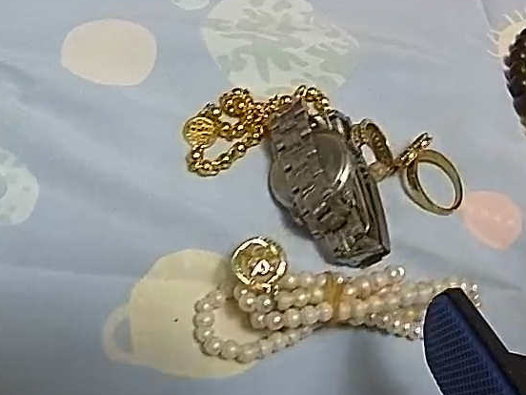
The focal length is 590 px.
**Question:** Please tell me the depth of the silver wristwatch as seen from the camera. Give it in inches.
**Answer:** about 5.9 inches

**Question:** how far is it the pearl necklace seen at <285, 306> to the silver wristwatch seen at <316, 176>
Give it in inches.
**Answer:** about 1.4 inches

